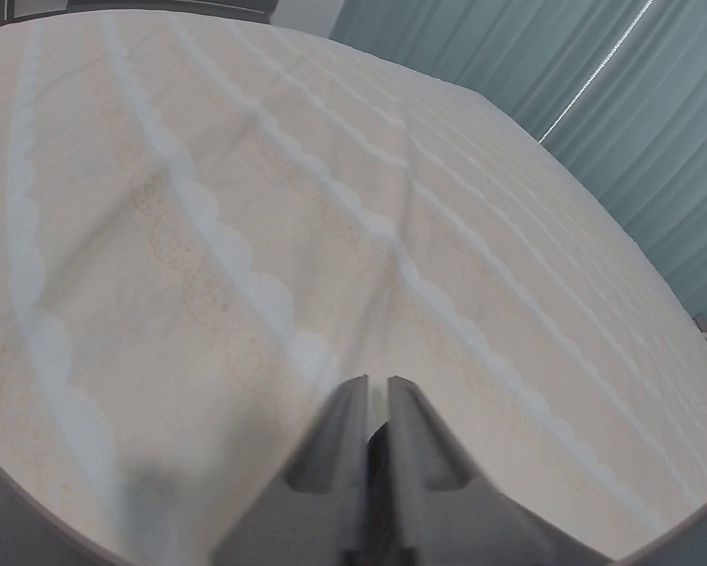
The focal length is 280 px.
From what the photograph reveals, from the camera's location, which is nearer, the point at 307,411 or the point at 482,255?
the point at 307,411

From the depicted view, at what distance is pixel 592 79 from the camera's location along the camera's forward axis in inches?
31.99

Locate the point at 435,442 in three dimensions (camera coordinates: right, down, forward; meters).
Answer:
(0.020, 0.041, 0.066)

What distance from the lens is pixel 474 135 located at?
401 mm

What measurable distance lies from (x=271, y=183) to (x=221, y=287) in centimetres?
6.9

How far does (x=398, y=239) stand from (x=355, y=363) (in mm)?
79

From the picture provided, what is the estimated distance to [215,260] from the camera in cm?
11.0

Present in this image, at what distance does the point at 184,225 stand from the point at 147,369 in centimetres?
6.1

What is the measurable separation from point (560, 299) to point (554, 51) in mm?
1495

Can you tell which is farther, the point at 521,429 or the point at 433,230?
the point at 433,230

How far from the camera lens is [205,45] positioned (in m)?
0.212

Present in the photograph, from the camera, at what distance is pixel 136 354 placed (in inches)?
3.17

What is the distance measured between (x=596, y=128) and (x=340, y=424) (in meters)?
1.576

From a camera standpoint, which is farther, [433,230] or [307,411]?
[433,230]

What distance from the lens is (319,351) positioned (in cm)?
10.9

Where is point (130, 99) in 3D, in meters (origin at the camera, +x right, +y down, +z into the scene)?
(-0.148, -0.110, 0.133)

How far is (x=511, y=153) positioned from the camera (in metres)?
0.454

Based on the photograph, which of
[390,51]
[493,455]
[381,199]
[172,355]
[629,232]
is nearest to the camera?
[172,355]

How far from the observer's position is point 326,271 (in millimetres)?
130

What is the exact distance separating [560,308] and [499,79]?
1.523 meters

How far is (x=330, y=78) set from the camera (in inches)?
11.15

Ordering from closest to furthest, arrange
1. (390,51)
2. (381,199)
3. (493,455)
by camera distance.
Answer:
1. (493,455)
2. (381,199)
3. (390,51)

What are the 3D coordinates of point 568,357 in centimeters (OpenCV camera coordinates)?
(15.6, 6.1, 17.5)
